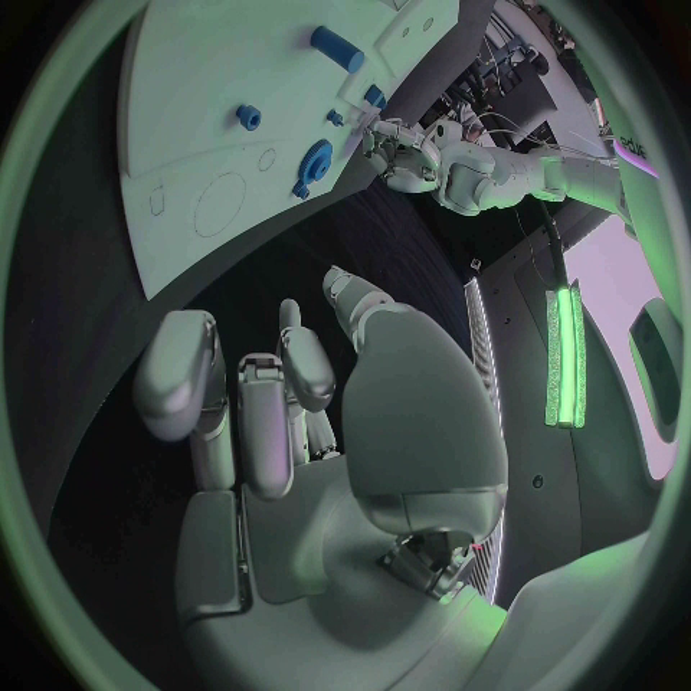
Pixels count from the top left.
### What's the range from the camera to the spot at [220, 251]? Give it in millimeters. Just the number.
229

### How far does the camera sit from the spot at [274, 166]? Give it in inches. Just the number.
7.0

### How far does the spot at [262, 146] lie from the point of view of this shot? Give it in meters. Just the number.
0.140

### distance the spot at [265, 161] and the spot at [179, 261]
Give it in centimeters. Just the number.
12.1

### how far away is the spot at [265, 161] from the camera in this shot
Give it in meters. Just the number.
0.161

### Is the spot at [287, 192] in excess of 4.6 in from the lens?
Yes

